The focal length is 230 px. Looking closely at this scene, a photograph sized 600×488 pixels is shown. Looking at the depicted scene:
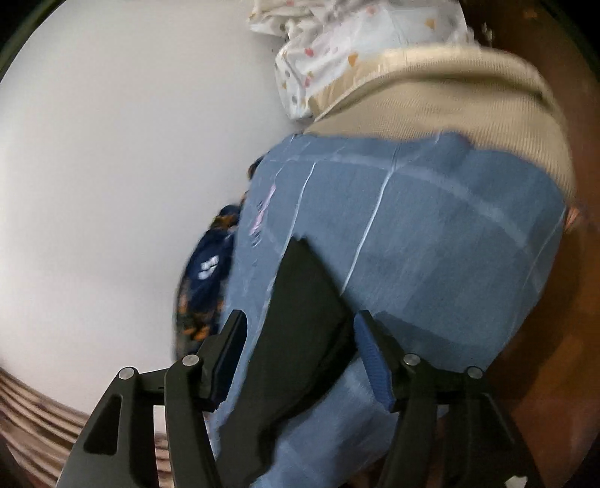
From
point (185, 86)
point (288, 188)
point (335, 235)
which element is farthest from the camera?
point (185, 86)

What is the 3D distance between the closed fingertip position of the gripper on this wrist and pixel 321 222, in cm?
12.8

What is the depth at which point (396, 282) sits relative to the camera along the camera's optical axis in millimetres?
133

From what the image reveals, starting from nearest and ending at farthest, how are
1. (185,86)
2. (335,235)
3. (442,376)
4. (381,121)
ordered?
(442,376), (335,235), (381,121), (185,86)

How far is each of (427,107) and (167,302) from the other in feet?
2.943

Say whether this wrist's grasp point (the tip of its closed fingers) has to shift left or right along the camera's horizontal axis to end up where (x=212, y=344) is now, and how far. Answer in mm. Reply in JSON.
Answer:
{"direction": "left", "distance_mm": 38}

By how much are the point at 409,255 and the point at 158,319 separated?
0.905m

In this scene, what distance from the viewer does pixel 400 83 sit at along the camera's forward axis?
0.740 ft

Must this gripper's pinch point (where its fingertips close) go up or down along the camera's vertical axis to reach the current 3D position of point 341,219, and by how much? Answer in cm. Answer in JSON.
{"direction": "up", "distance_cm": 6.8}

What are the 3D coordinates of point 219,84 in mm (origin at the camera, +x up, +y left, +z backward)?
(527, 246, -540)

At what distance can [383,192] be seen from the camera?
0.156 metres

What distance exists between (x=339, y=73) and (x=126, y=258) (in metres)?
0.819

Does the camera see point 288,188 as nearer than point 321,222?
No

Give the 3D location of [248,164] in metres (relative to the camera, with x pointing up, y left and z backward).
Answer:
(0.281, 0.158, -0.670)

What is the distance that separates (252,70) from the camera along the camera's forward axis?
1.811ft

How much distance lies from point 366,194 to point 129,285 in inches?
33.38

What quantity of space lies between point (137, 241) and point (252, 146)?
491 millimetres

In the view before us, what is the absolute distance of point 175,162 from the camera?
592 mm

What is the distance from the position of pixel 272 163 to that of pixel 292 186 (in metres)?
0.187

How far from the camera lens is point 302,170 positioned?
12.18 inches

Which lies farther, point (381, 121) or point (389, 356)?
point (381, 121)

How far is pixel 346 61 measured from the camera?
1.040 feet

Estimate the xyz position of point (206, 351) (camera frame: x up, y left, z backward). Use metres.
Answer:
(-0.039, 0.038, -0.084)

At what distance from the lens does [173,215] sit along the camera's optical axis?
0.647 meters

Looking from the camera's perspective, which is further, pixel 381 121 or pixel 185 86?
pixel 185 86

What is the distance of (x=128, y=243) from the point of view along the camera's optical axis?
2.041 feet

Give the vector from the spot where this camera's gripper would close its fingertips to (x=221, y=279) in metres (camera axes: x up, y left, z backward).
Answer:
(-0.031, 0.221, -0.500)
